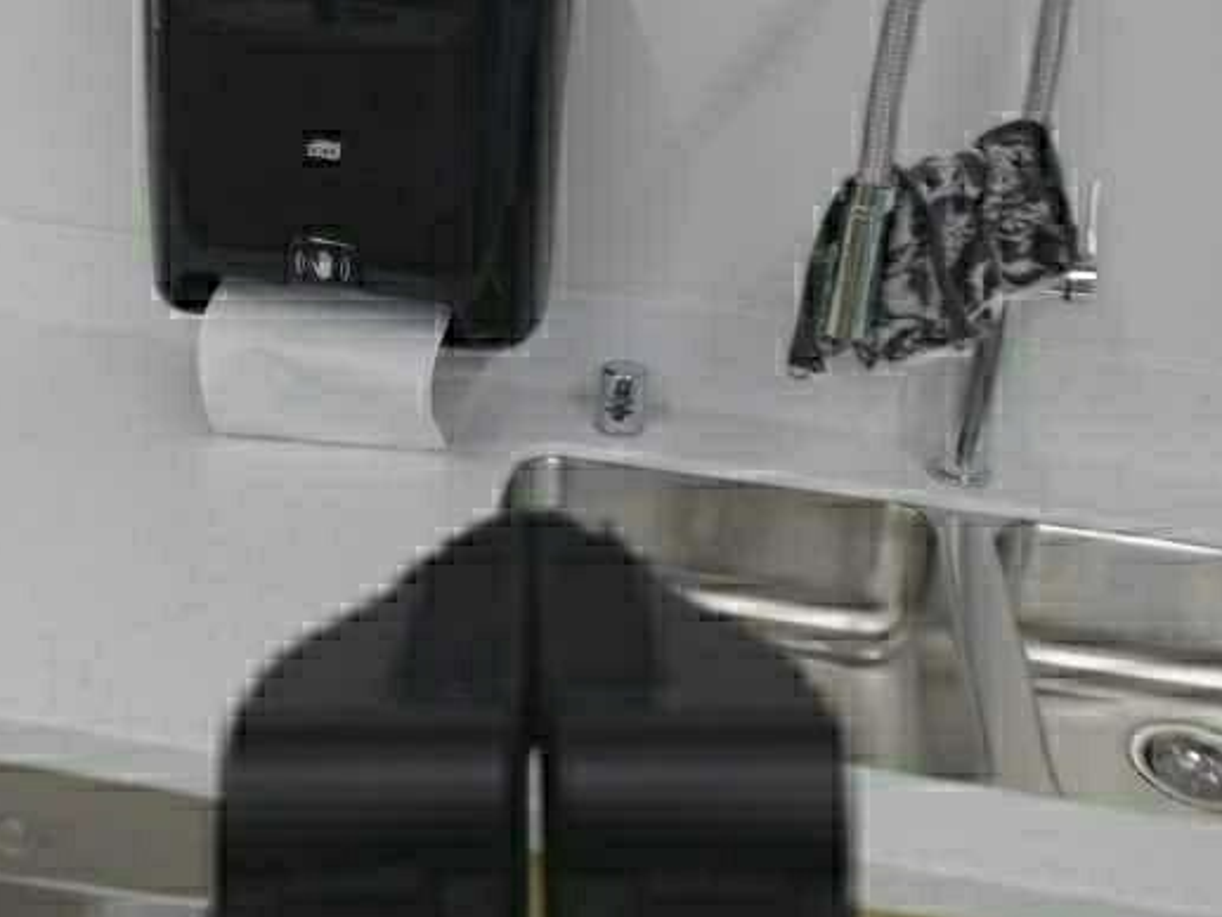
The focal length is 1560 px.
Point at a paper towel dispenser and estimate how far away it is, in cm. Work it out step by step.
Position in the image: (355, 38)
Endpoints: (150, 114), (559, 114)
Apparent size = 559 − 150 = 409 px
Physical size ≈ 30.1 cm
Distance from the camera = focal length × physical size / apparent size = 1560 × 30.1 / 409 = 114.8 cm
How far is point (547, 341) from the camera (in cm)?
135.0
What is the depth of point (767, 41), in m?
1.227
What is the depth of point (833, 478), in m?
1.273
